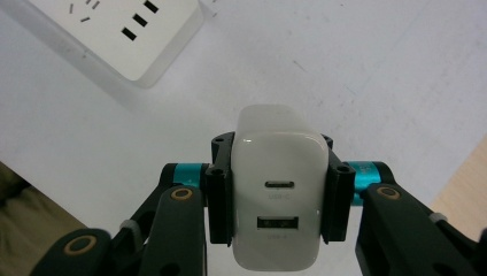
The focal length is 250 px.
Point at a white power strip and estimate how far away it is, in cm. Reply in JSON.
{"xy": [136, 31], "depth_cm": 19.5}
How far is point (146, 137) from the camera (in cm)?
22.5
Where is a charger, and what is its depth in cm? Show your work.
Position in the image: (279, 150)
Endpoints: (233, 188), (323, 188)
Apparent size = 323 - 233 = 90 px
Physical size ≈ 2.9 cm
Depth = focal length · physical size / apparent size = 250 · 2.9 / 90 = 8.1 cm
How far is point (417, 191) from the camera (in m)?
0.233
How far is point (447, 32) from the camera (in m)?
0.232
